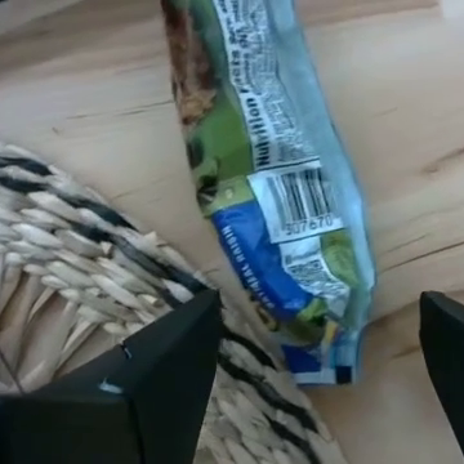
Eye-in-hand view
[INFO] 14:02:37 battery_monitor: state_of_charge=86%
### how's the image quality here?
Soft and a bit blurry, adequately lit

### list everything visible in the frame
A snack wrapper with a barcode, a woven straw item with black bands, black gripper fingers and a light wooden surface.

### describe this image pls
A gripper is positioned over a green and blue snack package lying on a light wood surface, next to a woven straw piece with dark stripes.

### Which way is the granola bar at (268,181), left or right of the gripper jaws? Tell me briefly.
Left!

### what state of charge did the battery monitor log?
The battery monitor logged a state of charge of 86%.

